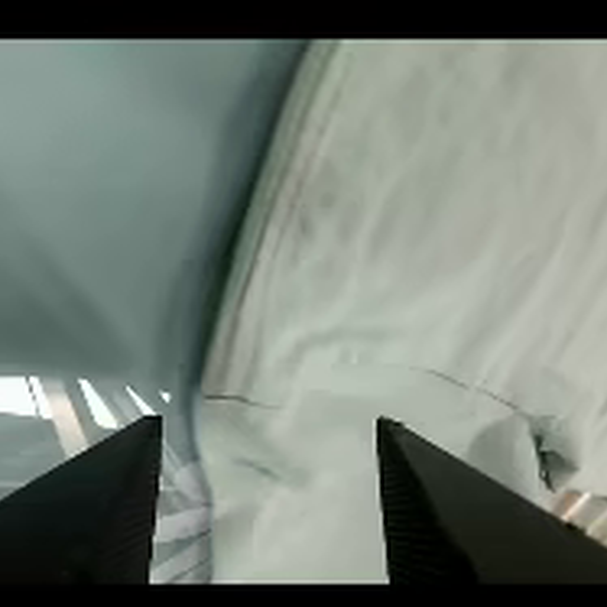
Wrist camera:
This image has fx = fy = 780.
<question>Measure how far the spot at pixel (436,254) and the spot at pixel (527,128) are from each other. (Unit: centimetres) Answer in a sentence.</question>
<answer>The distance from the spot at pixel (436,254) to the spot at pixel (527,128) is 4.5 centimetres.</answer>
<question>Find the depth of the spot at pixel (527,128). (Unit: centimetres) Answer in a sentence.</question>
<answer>Measured from the camera, the spot at pixel (527,128) is 22.9 centimetres away.</answer>
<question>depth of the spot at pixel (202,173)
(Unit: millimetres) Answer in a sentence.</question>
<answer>The distance from the camera to the spot at pixel (202,173) is 161 millimetres.</answer>
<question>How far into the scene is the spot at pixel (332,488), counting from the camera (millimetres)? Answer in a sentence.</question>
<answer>Looking through the camera, the spot at pixel (332,488) is about 286 millimetres away.</answer>
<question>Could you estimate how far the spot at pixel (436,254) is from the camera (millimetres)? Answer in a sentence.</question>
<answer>The estimated depth of the spot at pixel (436,254) from the camera is 238 millimetres.</answer>
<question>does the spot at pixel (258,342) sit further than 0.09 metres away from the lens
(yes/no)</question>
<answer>Yes</answer>
